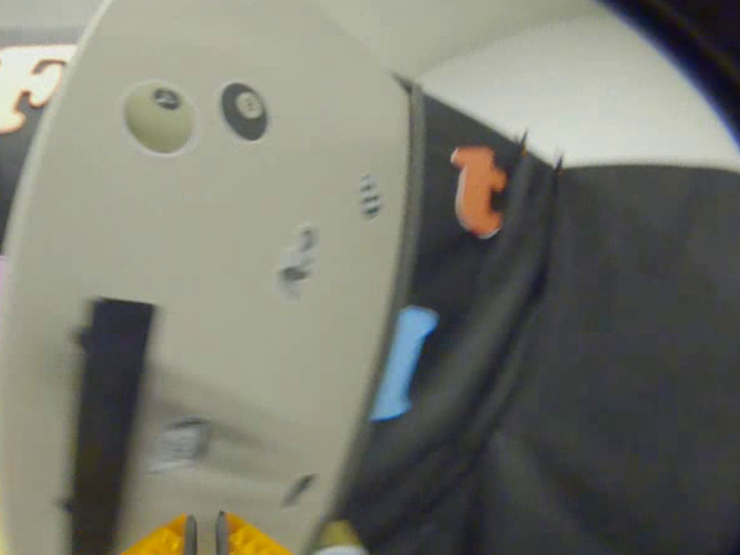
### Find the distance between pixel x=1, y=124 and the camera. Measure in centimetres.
Approximately 56.1 cm.

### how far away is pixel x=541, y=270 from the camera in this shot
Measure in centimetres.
Around 93.9 cm.

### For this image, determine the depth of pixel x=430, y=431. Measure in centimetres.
I'd say 98.3 cm.

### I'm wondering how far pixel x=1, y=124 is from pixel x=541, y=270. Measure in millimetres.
Roughly 1267 mm in a straight line.

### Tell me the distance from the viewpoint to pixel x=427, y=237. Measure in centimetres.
It's 114.5 cm away.

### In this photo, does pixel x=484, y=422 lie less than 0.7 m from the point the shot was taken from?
no

